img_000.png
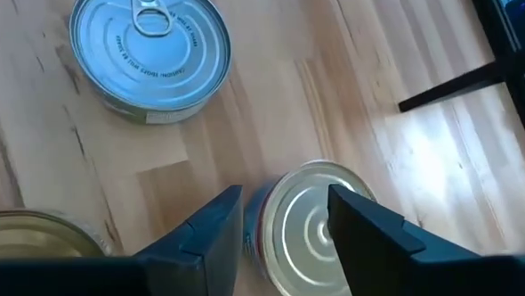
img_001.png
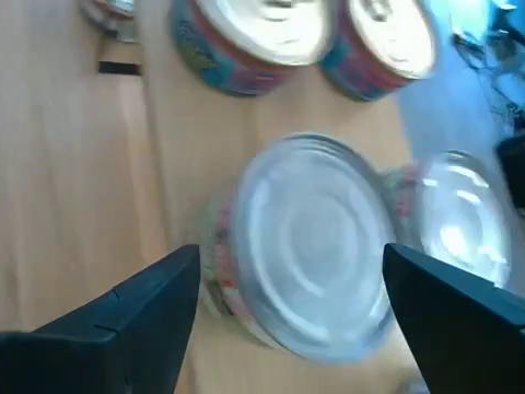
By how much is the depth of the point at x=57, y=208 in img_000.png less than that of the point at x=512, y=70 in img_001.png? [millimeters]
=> 2609
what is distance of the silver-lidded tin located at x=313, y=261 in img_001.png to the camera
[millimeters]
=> 130
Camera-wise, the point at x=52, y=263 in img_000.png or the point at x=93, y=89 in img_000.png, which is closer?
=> point at x=52, y=263 in img_000.png
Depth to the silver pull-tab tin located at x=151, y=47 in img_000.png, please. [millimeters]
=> 162
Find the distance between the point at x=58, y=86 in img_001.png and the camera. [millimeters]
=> 300
